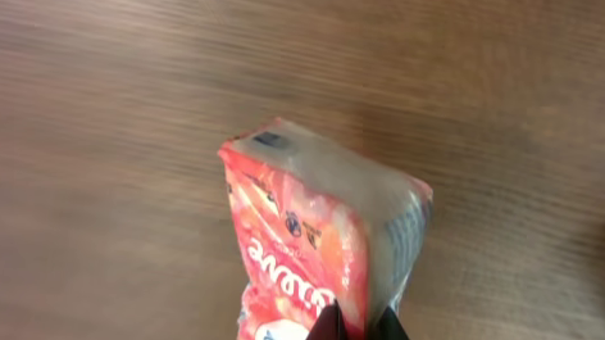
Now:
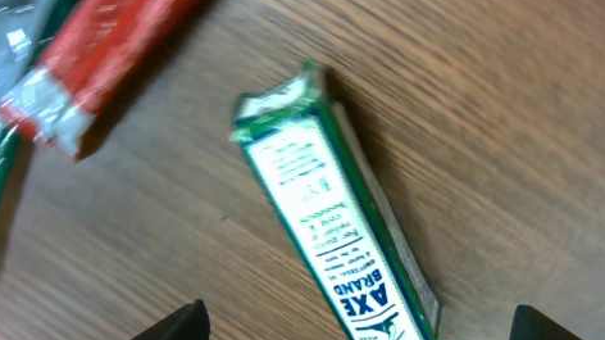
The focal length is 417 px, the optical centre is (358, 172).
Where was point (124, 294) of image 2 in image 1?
out of view
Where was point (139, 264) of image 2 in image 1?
out of view
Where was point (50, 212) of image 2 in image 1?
out of view
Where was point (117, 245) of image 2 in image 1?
out of view
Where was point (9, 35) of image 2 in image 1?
out of view
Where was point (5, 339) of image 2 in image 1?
out of view
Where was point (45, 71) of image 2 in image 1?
out of view
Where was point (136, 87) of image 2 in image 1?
out of view
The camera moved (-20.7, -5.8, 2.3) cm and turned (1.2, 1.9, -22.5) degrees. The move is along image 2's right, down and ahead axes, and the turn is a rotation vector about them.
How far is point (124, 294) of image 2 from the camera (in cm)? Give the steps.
Same point in image 1: out of view, so can't triangulate
Depth ≈ 19.0 cm
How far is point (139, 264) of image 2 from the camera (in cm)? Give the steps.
Same point in image 1: out of view, so can't triangulate
Depth ≈ 18.3 cm
